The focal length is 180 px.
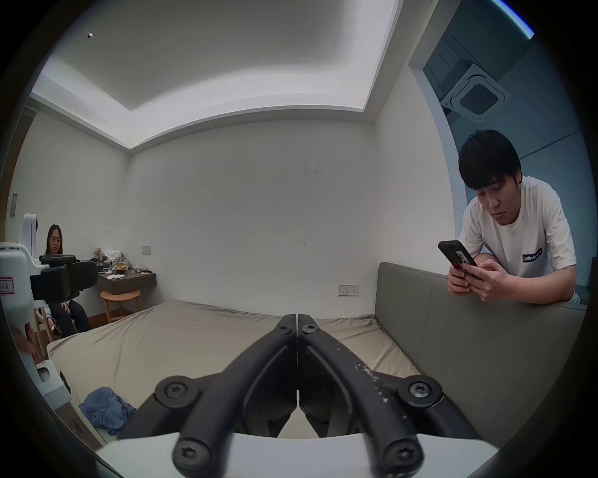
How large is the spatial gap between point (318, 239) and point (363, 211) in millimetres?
457

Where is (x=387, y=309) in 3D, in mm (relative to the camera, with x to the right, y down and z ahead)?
(633, 502, 1105)

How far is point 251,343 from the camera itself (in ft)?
3.181

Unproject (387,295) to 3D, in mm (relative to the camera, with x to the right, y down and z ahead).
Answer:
(636, 402, 1128)

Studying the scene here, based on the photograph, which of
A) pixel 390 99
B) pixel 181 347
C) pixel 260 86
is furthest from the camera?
pixel 260 86

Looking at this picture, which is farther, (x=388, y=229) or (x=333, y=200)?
(x=333, y=200)

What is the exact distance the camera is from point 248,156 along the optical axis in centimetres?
151.4

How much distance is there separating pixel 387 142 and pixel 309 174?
74.1 centimetres

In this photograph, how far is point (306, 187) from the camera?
146.7 centimetres

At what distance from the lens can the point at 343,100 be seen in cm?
139.4

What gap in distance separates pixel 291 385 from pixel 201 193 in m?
1.824

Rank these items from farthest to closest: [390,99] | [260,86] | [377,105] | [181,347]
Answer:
[260,86], [377,105], [390,99], [181,347]

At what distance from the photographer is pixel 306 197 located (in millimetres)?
1463

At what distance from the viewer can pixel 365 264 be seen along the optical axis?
1.409 m

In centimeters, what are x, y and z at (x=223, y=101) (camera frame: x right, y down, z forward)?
(-85.5, -155.8, 147.9)

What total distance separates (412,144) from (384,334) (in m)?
1.298

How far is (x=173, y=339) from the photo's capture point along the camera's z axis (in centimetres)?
81.2

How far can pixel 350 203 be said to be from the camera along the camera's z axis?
143.7 centimetres

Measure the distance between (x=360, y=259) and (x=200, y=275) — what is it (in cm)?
146.9

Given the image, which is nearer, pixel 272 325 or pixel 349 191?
pixel 272 325

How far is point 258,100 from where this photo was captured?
1456mm

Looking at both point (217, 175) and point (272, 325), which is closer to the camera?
point (272, 325)

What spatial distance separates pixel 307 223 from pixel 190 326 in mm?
1236
